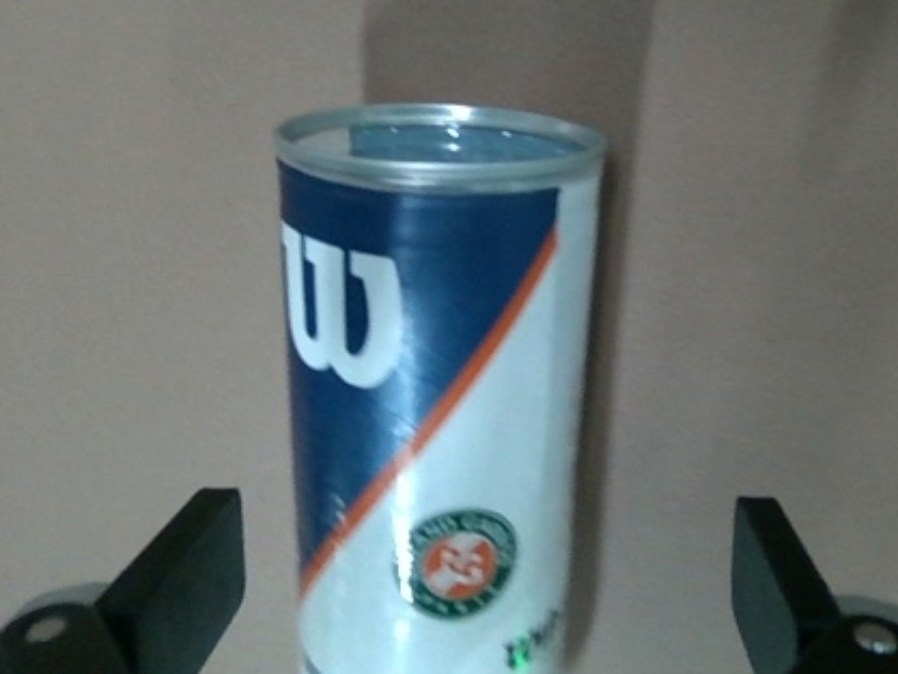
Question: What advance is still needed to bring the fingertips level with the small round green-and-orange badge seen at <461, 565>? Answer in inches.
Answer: 0.8 inches.

